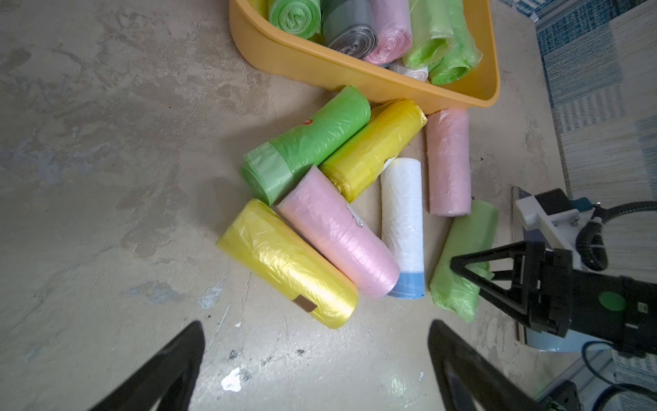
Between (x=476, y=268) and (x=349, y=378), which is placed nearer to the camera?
(x=349, y=378)

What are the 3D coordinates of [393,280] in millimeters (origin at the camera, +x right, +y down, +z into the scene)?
(72, 72, 218)

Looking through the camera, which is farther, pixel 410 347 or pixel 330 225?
pixel 410 347

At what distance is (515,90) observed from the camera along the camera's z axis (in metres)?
0.476

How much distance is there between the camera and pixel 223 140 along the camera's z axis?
0.708ft

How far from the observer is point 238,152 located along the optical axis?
0.723 ft

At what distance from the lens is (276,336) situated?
214 mm

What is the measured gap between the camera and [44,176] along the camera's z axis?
158 millimetres

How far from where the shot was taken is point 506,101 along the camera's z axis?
1.484ft

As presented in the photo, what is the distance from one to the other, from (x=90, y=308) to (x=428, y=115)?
40.0cm

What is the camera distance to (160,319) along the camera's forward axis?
177 mm

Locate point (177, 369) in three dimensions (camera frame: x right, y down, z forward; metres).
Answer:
(-0.046, 0.052, 0.076)

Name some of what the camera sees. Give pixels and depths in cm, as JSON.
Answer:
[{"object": "yellow roll", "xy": [288, 262], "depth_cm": 18.4}, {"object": "orange-yellow storage box", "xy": [320, 67], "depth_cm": 20.9}]

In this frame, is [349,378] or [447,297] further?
[447,297]

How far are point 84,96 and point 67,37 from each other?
0.043 meters

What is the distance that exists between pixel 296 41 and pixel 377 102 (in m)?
0.137

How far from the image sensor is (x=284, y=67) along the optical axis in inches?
8.45

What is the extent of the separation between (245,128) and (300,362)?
219 mm
